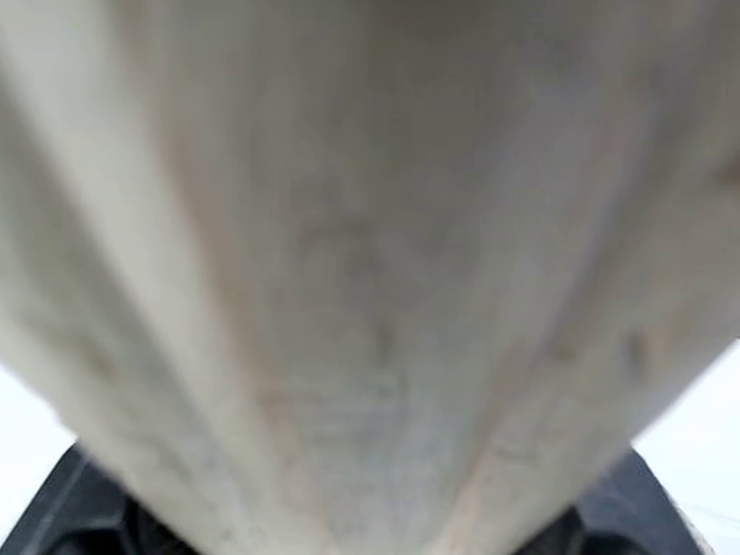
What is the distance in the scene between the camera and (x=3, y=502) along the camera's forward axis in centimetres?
21.1

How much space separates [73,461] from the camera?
7.7 cm

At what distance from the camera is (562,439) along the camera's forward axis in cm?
8.5

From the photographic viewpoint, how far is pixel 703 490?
0.309 m
